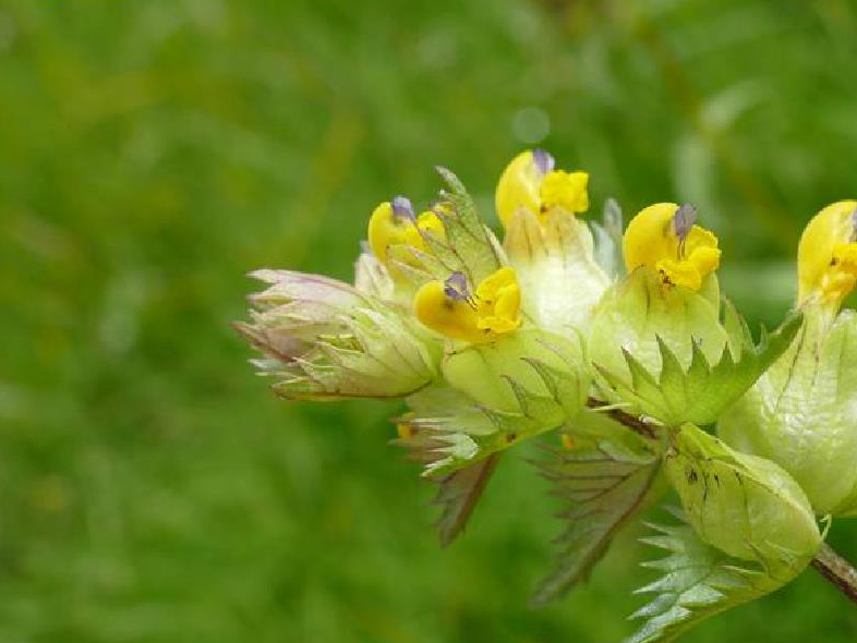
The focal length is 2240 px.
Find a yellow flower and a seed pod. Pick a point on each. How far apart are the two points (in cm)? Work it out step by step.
Yellow flower: at (836, 253), depth ≈ 16.0 cm
Seed pod: at (817, 411), depth ≈ 15.4 cm
Offset across the image ≈ 1.1 cm
Depth offset = 16.0 - 15.4 = 0.6 cm
Total distance = √(offset across the image² + depth offset²) = √(1.1² + 0.6²) = 1.3 cm
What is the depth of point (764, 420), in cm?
15.6
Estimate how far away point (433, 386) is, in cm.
16.0
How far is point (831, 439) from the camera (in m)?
0.15
